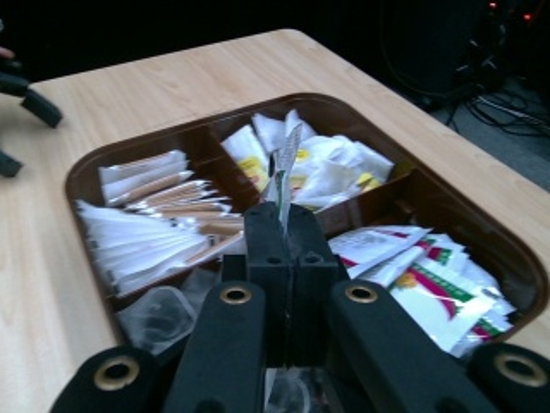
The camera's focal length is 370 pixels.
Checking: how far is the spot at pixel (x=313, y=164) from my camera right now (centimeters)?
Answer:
30.3 centimeters
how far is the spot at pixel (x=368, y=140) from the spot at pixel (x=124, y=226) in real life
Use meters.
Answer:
0.221 meters
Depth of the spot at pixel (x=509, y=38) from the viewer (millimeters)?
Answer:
1758 millimeters
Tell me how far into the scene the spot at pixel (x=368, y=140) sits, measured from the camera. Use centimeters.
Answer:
34.1 centimeters
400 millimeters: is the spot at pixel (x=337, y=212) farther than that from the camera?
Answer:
no
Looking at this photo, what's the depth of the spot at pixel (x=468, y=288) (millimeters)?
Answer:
240 millimeters
